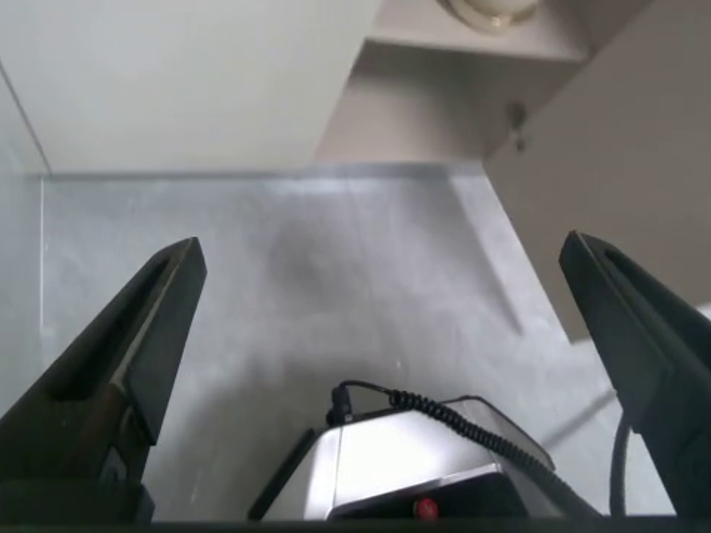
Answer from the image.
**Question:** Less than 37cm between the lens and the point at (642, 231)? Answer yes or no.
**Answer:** No

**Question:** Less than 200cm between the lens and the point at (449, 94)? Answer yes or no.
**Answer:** Yes

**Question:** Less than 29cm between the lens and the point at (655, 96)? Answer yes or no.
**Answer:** No

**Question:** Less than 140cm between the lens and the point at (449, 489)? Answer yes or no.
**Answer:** Yes

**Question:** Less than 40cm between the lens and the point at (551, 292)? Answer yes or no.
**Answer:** No

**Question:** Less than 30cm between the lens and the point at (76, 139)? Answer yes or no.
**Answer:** No

